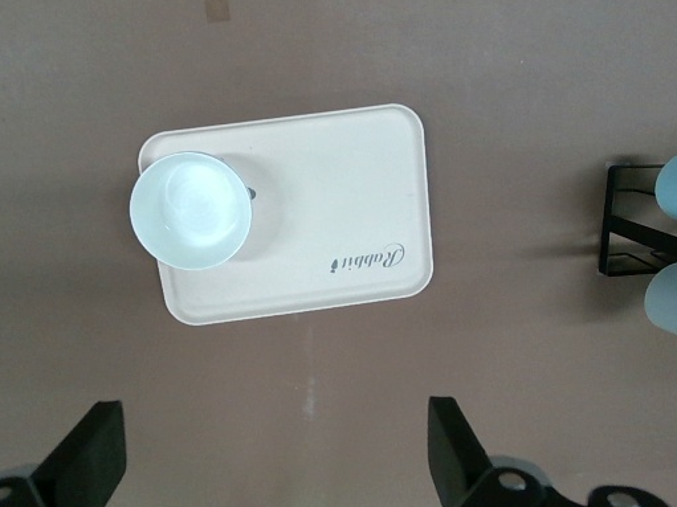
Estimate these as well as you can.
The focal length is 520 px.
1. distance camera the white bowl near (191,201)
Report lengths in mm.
Approximately 547 mm.
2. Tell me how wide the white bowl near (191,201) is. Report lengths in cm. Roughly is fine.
Approximately 12 cm.
